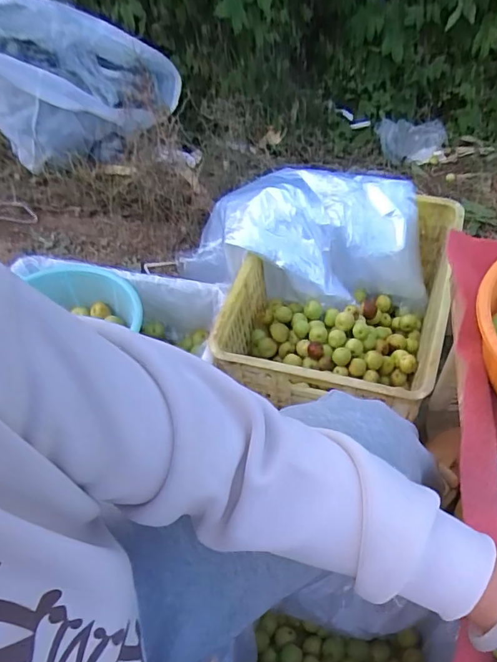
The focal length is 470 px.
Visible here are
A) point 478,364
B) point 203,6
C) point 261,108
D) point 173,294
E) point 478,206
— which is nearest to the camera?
point 478,364

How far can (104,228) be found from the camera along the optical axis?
4.608 feet

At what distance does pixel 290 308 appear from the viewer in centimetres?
91.9

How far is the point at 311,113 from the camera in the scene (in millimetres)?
1815

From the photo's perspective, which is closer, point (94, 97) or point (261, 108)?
point (94, 97)

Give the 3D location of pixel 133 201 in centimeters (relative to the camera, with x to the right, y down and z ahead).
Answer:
(-29.4, -31.2, 142.6)

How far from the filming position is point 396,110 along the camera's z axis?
1.822m

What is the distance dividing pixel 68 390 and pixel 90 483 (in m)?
0.066

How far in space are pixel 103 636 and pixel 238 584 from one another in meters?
0.150

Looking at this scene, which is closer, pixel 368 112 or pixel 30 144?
pixel 30 144

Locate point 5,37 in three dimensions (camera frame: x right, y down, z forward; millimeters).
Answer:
(-578, -675, 1439)

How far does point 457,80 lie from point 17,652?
2.126 m

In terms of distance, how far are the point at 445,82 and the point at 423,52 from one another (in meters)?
0.127

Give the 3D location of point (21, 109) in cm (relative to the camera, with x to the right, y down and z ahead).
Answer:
(-56.1, -52.0, 143.8)

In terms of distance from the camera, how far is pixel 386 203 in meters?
0.943

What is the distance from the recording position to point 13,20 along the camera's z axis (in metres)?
1.456

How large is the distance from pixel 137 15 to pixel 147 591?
166.4 centimetres

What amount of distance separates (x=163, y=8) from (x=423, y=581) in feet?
5.421

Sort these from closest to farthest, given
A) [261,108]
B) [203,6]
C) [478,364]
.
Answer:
[478,364], [203,6], [261,108]

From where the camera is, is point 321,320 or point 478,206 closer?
point 321,320

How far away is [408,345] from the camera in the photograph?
90.5 cm

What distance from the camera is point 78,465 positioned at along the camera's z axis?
245 millimetres

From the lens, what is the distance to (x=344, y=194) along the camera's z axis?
926 mm
